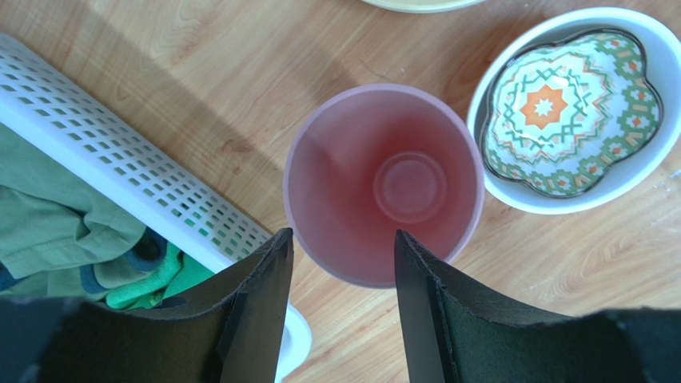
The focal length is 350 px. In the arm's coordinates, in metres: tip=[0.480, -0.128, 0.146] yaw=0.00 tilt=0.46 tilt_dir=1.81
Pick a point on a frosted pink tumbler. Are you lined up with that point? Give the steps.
Frosted pink tumbler: at (384, 171)
Spot straight below the gripper: (357, 179)
Offset right in the picture ≈ 0.016 m
Offset up in the picture ≈ -0.003 m
Picture right, in the arm's axes = (cos(yaw), sin(yaw)) = (cos(0.00), sin(0.00)) = (1.000, 0.000)
Picture up, in the arm's axes = (-sin(yaw), cos(yaw)) = (0.000, 1.000)
Move = offset right · picture right + offset up · picture up = 0.016 · (1.000, 0.000) + (-0.003) · (0.000, 1.000) = (0.016, -0.003) m
Target = tip + move = (0.480, -0.128) + (0.016, -0.003) = (0.496, -0.131) m
Length of the move = √(0.016² + (-0.003)²) = 0.016 m
Lined up (within 0.02 m)? 0.016 < 0.02, so yes
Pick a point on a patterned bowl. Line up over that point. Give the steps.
Patterned bowl: at (573, 120)
Spot straight below the gripper: (357, 179)
Offset right in the picture ≈ 0.140 m
Offset up in the picture ≈ 0.031 m
Picture right, in the arm's axes = (cos(yaw), sin(yaw)) = (cos(0.00), sin(0.00)) = (1.000, 0.000)
Picture up, in the arm's axes = (-sin(yaw), cos(yaw)) = (0.000, 1.000)
Move = offset right · picture right + offset up · picture up = 0.140 · (1.000, 0.000) + 0.031 · (0.000, 1.000) = (0.140, 0.031) m
Target = tip + move = (0.480, -0.128) + (0.140, 0.031) = (0.620, -0.097) m
Length of the move = √(0.140² + 0.031²) = 0.143 m
Lined up already (within 0.02 m)? 0.143 ≥ 0.02, so no
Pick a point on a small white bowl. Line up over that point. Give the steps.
Small white bowl: at (660, 43)
Spot straight below the gripper: (357, 179)
Offset right in the picture ≈ 0.153 m
Offset up in the picture ≈ 0.079 m
Picture right, in the arm's axes = (cos(yaw), sin(yaw)) = (cos(0.00), sin(0.00)) = (1.000, 0.000)
Picture up, in the arm's axes = (-sin(yaw), cos(yaw)) = (0.000, 1.000)
Move = offset right · picture right + offset up · picture up = 0.153 · (1.000, 0.000) + 0.079 · (0.000, 1.000) = (0.153, 0.079) m
Target = tip + move = (0.480, -0.128) + (0.153, 0.079) = (0.633, -0.049) m
Length of the move = √(0.153² + 0.079²) = 0.172 m
Lined up already (within 0.02 m)? 0.172 ≥ 0.02, so no
